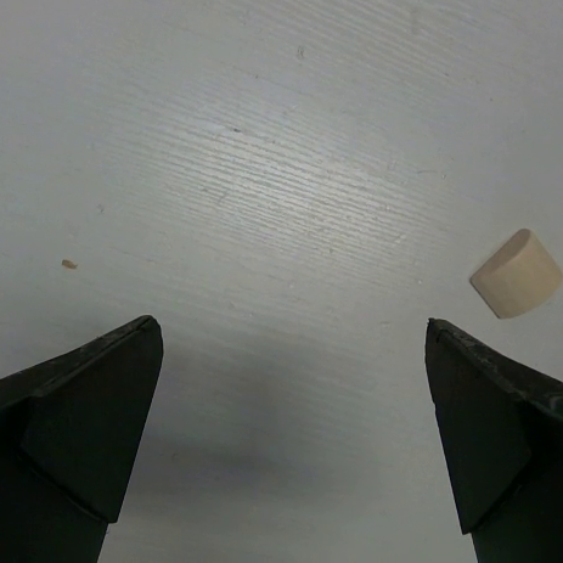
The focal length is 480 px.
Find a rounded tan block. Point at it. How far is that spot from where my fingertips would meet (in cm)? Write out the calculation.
Where the fingertips would meet: at (291, 329), depth ≈ 14.9 cm
Rounded tan block: at (521, 276), depth ≈ 24.3 cm
Forward = object depth − fingertip depth = 24.3 − 14.9 = 9.4 cm
Right of the fingertips ≈ 11.4 cm
Down from the fingertips ≈ -1.6 cm
Distance = √(forward² + right² + down²) = √(9.4² + 11.4² + (-1.6)²) = 14.9 cm
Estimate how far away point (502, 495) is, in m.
0.09
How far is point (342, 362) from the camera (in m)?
0.25
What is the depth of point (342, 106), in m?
0.24
